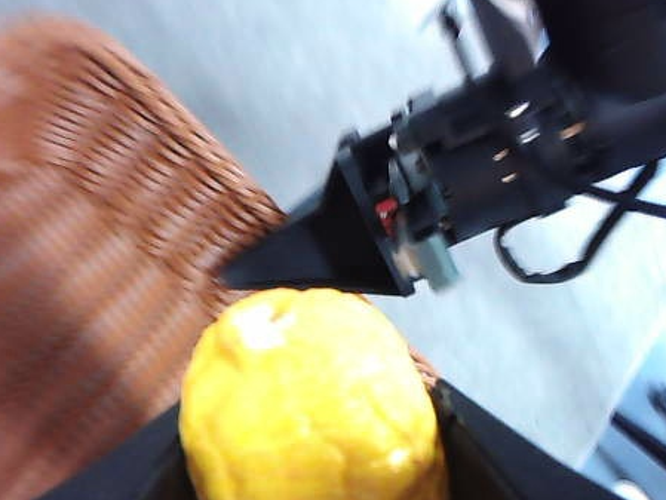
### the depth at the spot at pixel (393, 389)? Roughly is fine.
130mm

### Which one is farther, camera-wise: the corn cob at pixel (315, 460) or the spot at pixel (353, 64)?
the spot at pixel (353, 64)

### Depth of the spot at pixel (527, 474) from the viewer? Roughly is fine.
118mm

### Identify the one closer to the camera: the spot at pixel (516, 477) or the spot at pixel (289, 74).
the spot at pixel (516, 477)

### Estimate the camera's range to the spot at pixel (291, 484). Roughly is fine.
122mm

